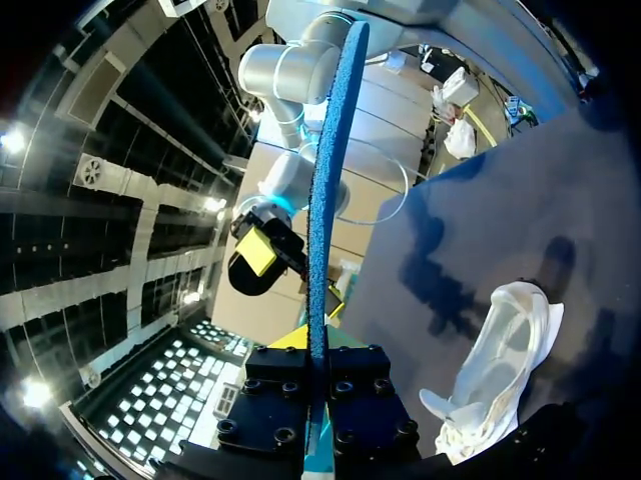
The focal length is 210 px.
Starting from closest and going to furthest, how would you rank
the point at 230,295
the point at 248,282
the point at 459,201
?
1. the point at 248,282
2. the point at 459,201
3. the point at 230,295

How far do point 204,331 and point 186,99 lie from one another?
26.320 ft

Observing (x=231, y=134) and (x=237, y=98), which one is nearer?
(x=237, y=98)

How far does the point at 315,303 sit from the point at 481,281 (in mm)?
368

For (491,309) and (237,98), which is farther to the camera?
(237,98)

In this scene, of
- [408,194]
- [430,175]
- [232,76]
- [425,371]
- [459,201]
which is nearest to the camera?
[425,371]

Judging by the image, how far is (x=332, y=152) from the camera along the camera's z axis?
62mm

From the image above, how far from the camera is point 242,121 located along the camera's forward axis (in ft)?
20.419

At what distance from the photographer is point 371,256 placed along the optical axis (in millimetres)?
940

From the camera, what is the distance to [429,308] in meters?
0.420

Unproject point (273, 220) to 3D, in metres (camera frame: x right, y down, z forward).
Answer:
(-0.056, -0.031, 0.262)

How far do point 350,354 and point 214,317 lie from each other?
2839mm

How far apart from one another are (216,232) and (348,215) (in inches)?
257.47

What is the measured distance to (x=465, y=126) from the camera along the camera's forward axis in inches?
51.09

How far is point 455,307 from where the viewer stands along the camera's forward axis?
338 millimetres

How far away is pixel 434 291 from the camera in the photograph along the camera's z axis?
0.427 m

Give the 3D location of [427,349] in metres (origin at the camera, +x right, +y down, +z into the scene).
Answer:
(0.229, 0.220, 0.365)

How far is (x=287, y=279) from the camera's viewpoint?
92.50 inches

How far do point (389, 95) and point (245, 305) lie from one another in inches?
123.99

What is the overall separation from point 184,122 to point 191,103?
60.4 cm

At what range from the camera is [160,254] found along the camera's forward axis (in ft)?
17.269

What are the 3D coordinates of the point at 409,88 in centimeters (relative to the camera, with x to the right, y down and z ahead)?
(118.7, -205.6, 202.2)

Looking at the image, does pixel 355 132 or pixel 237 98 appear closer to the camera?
pixel 355 132
